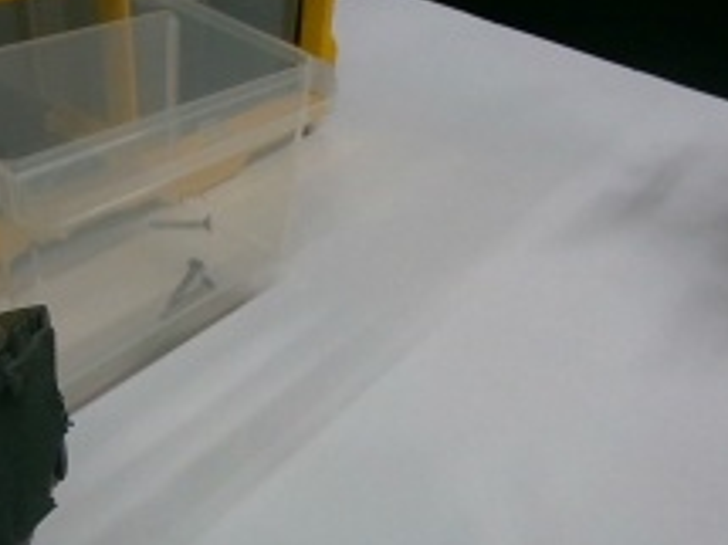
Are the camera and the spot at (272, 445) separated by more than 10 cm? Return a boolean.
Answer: True
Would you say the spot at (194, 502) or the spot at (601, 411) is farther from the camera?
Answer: The spot at (601, 411)
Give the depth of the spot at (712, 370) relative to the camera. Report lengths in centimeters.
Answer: 30.7 cm
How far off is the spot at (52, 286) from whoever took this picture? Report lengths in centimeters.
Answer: 19.5 cm
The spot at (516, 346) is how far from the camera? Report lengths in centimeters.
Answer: 30.1 cm
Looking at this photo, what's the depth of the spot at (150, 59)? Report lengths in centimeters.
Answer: 27.4 cm
